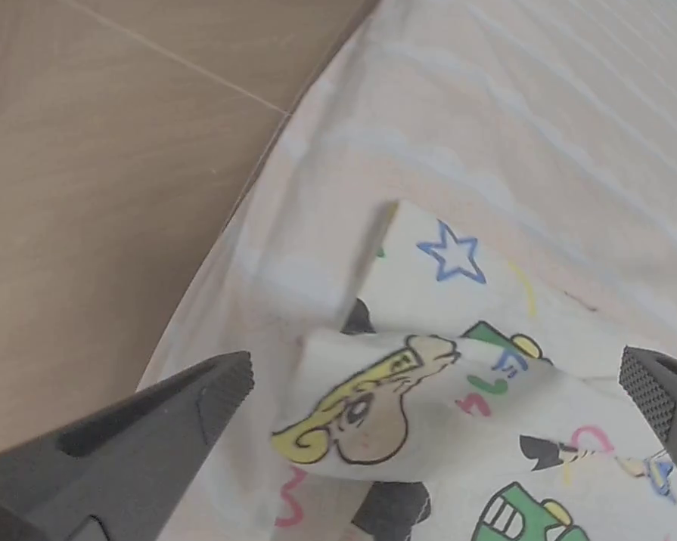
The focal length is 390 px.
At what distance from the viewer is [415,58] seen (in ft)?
0.678

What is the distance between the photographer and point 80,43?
22.32 inches

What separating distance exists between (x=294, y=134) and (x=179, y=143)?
16.59 inches

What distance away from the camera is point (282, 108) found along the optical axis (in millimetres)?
654

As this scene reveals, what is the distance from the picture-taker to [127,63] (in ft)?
1.929

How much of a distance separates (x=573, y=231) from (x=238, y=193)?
0.504 m

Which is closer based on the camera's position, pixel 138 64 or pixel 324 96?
pixel 324 96

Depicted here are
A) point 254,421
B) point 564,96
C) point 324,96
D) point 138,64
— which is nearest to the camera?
point 254,421

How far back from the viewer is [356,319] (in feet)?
0.459

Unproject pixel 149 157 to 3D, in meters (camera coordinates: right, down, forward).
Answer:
(-0.291, -0.155, 0.566)

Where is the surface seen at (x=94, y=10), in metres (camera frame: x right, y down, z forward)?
(-0.482, -0.435, 0.587)

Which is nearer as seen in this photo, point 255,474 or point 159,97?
point 255,474

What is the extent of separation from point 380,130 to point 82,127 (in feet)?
1.871

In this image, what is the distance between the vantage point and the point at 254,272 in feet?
0.546

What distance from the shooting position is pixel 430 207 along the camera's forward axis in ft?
0.551

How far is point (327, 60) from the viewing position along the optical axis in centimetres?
71.2

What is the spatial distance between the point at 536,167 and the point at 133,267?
51.3cm

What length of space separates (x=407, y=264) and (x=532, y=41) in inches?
9.09

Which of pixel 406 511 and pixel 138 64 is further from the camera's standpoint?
pixel 138 64

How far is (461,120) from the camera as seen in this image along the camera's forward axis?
19.0 cm

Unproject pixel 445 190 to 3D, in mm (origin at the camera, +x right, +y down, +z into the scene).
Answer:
(48, -36, 173)

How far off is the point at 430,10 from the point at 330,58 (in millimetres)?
549

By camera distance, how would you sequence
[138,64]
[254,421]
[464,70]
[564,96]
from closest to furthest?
[254,421]
[464,70]
[564,96]
[138,64]
